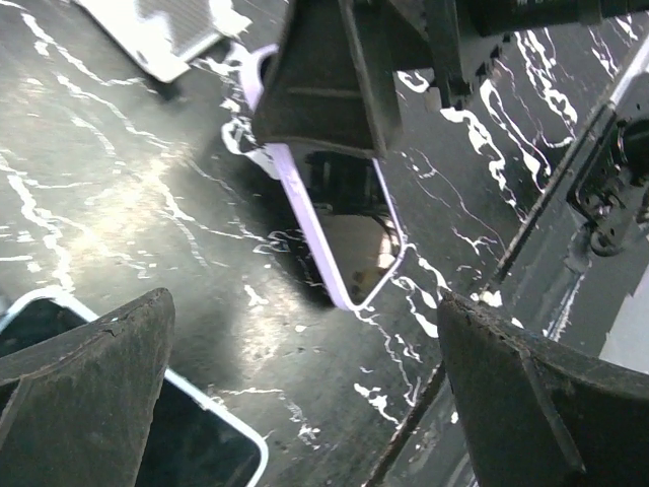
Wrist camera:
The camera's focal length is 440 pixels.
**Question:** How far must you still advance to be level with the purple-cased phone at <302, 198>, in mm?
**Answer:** 85

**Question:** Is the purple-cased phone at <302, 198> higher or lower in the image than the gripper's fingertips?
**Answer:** higher

